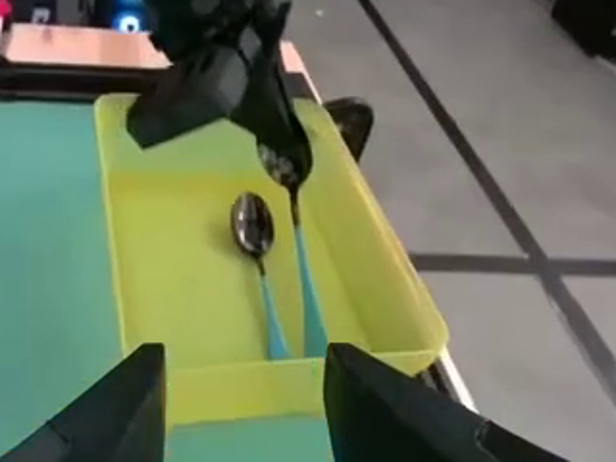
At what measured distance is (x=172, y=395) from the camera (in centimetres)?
32.4

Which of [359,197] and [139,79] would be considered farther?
[139,79]

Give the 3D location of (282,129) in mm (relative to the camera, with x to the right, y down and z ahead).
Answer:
(-17, -59, 377)

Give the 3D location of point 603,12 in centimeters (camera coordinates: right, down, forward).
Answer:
(133.2, -99.8, 319.4)

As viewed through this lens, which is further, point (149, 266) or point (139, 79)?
point (139, 79)

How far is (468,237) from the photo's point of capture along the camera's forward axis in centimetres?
197.2

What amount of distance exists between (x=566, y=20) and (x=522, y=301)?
2084 millimetres

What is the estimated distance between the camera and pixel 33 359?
0.354m

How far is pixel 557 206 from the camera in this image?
222.0cm

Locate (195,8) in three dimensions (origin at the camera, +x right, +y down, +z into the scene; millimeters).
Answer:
(-56, -109, 308)

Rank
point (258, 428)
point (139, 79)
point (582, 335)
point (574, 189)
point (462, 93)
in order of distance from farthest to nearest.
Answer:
1. point (462, 93)
2. point (574, 189)
3. point (582, 335)
4. point (139, 79)
5. point (258, 428)

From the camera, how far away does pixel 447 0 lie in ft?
11.210

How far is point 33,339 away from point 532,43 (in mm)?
3255

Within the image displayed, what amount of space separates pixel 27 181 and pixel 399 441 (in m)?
0.453

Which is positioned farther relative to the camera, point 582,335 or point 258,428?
point 582,335

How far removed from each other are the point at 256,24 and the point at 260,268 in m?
0.183

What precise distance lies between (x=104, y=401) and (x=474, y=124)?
2547 mm

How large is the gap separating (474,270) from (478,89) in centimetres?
113.5

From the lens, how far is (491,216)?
6.856ft

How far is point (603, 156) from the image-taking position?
2555 millimetres

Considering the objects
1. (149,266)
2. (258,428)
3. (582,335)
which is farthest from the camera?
(582,335)

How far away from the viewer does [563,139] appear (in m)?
2.574

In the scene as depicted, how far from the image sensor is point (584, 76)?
306.8 cm
